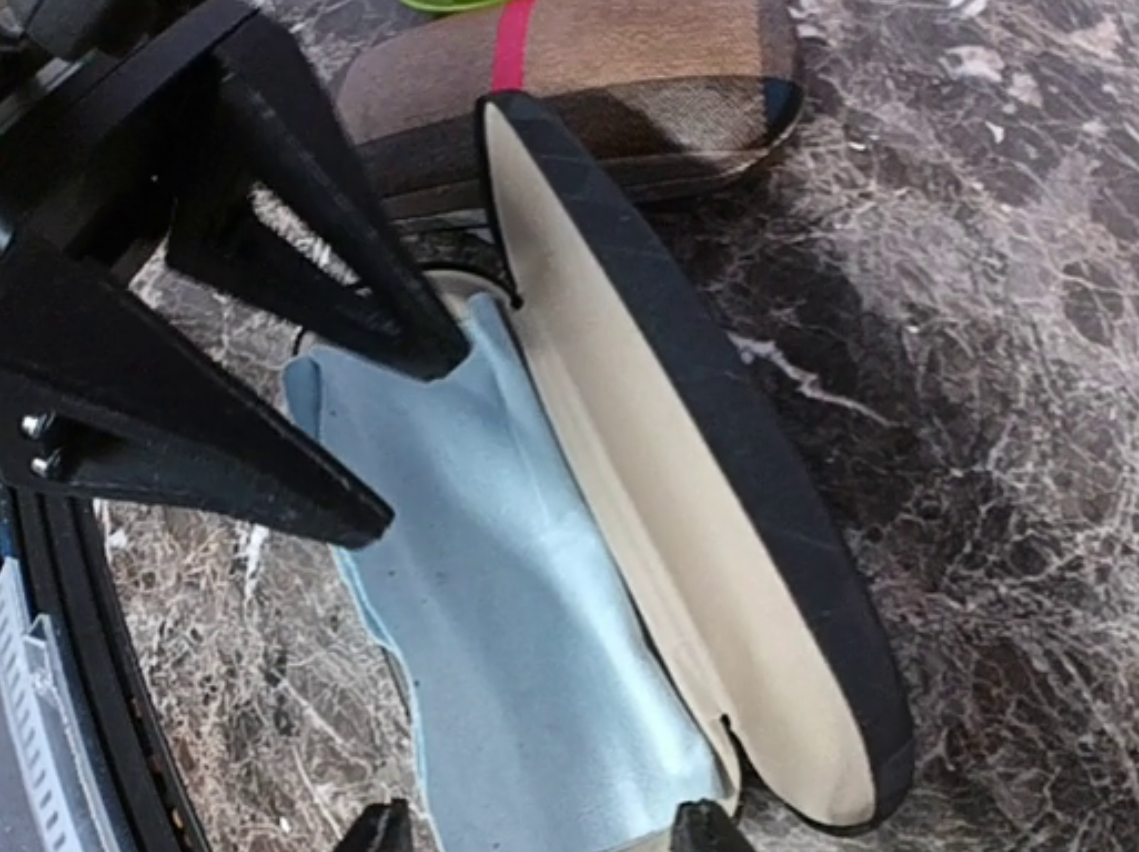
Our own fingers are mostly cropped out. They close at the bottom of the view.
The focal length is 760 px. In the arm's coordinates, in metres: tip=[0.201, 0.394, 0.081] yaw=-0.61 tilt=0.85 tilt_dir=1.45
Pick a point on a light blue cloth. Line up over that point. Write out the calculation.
Light blue cloth: pixel (562, 751)
Spot straight below the gripper: (681, 776)
Error right in the picture ~ -0.023 m
Error up in the picture ~ 0.006 m
Picture right, in the arm's axes = (cos(yaw), sin(yaw)) = (cos(-0.61), sin(-0.61)) = (0.820, -0.573)
Picture up, in the arm's axes = (-sin(yaw), cos(yaw)) = (0.573, 0.820)
Move = error right * picture right + error up * picture up = -0.023 * (0.820, -0.573) + 0.006 * (0.573, 0.820) = (-0.015, 0.018) m
Target = tip + move = (0.201, 0.394) + (-0.015, 0.018) = (0.186, 0.412) m
Length of the move = sqrt((-0.015)**2 + 0.018**2) = 0.023 m
Lined up already (within 0.02 m)? 0.023 >= 0.02, so no
